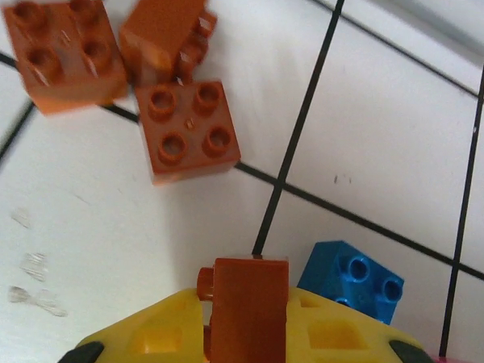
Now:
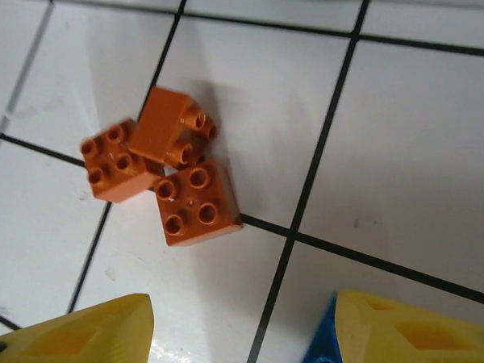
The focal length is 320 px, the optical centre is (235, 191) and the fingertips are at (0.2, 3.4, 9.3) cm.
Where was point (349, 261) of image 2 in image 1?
[331, 213]
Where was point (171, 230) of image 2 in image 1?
[168, 151]
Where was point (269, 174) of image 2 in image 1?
[257, 119]
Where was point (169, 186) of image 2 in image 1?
[168, 96]
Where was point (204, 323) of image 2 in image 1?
[175, 282]
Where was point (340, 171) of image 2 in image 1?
[324, 126]
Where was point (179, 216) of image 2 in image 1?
[181, 136]
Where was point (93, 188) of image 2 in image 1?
[26, 73]
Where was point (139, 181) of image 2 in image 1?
[94, 89]
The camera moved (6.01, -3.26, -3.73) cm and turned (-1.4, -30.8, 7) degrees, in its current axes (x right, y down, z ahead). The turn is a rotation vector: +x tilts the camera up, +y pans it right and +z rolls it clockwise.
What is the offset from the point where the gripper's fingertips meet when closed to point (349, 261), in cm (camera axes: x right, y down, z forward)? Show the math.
Same point in image 1: (331, 213)
Lens distortion: small
Without the rotation = (331, 213) rotated by (1.4, 30.8, -7) degrees = (586, 182)
Disparity in x = 586 - 349 = 237 px
Pixels from centre = 586 - 235 = 351 px
Depth = (focal length * move right - pixels from centre * move ahead) / disparity = (320 * 6.01 - 351 * (-3.73)) / 237 = (1923.2 - (-1309.23)) / 237 = 3232.43 / 237 = 13.6 cm
Right of the camera = (x - centre x) * depth / focal length = (349 - 235) * 13.6 / 320 = 4.8 cm
Down from the camera = (y - centre y) * depth / focal length = (261 - 191) * 13.6 / 320 = 3.0 cm
Offset = (right, down, depth) - fingertips = (4.8, 3.0, 13.6) - (0.2, 3.4, 9.3) = (4.6, -0.4, 4.3) cm
Between the fingers? no
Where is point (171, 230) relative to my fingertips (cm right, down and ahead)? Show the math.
Same point in image 1: (168, 151)
Lens distortion: small
Without the rotation = (168, 151) rotated by (1.4, 30.8, -7) degrees = (339, 139)
Disparity in x = 339 - 171 = 168 px
Pixels from centre = 339 - 235 = 104 px
Depth = (focal length * move right - pixels from centre * move ahead) / disparity = (320 * 6.01 - 104 * (-3.73)) / 168 = (1923.2 - (-387.92)) / 168 = 2311.12 / 168 = 13.8 cm
Right of the camera = (x - centre x) * depth / focal length = (171 - 235) * 13.8 / 320 = -2.8 cm
Down from the camera = (y - centre y) * depth / focal length = (230 - 191) * 13.8 / 320 = 1.7 cm
Offset = (right, down, depth) - fingertips = (-2.8, 1.7, 13.8) - (0.2, 3.4, 9.3) = (-3.0, -1.7, 4.5) cm
Between the fingers? no
